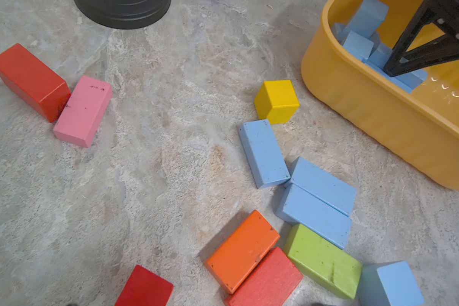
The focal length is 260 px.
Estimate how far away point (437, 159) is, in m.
0.236
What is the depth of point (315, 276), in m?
0.200
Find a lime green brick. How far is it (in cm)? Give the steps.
Position in the image: (317, 256)
Edges: (288, 239), (357, 284)
Size in the image = sqrt((357 - 288)**2 + (284 - 239)**2) = 82 px
True size ~ 6.2 cm
Depth = focal length * true size / size in the image = 260 * 6.2 / 82 = 19.7 cm
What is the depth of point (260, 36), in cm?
30.1
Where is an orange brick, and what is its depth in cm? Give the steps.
Position in the image: (235, 258)
Edges: (216, 279), (269, 224)
Size in the image = sqrt((269 - 216)**2 + (279 - 224)**2) = 76 px
True size ~ 5.8 cm
Depth = focal length * true size / size in the image = 260 * 5.8 / 76 = 19.8 cm
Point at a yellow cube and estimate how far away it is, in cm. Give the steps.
Position in the image: (276, 101)
Edges: (254, 103), (297, 100)
Size in the image = sqrt((297 - 254)**2 + (103 - 100)**2) = 43 px
True size ~ 4.0 cm
Depth = focal length * true size / size in the image = 260 * 4.0 / 43 = 24.2 cm
